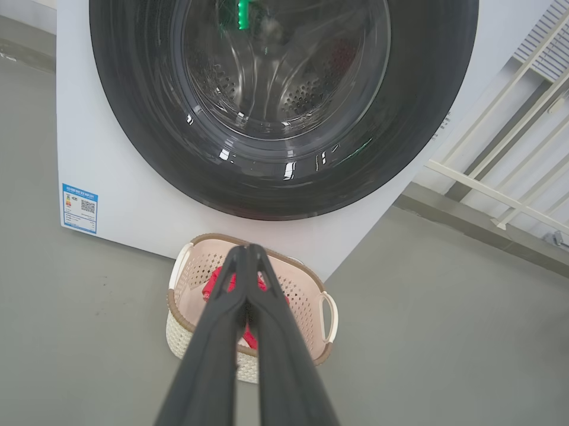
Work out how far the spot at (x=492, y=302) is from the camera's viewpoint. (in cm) It's about 108.5 cm away.
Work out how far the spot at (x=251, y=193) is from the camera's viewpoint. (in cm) It's about 47.2 cm away.
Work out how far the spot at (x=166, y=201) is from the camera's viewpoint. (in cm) It's about 51.9 cm away.
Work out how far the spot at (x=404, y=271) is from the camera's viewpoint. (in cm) It's about 99.7 cm away.
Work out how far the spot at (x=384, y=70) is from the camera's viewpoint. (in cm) It's about 39.2 cm away.
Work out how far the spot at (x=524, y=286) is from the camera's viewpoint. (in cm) It's about 129.7 cm away.
